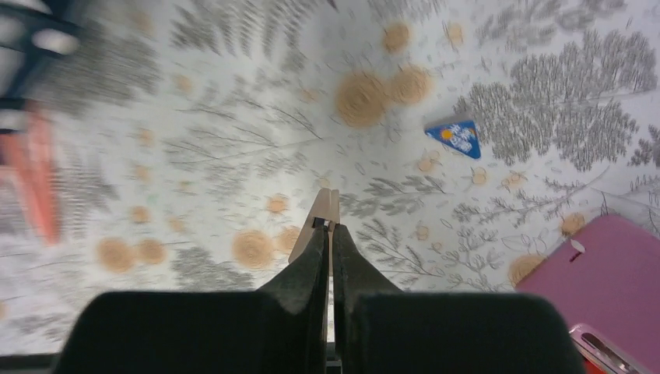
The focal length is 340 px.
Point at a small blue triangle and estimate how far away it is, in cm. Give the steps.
Location: (455, 136)
Edges: (450, 147), (463, 120)
Size in the image = √((463 − 450)² + (147 − 120)²) = 30 px
Actual size ≈ 2.4 cm
Depth = focal length × actual size / size in the image = 340 × 2.4 / 30 = 27.2 cm
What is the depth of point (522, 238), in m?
0.30
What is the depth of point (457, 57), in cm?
26.5
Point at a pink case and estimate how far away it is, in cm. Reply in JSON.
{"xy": [598, 273], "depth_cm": 25.7}
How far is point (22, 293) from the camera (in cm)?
36.5
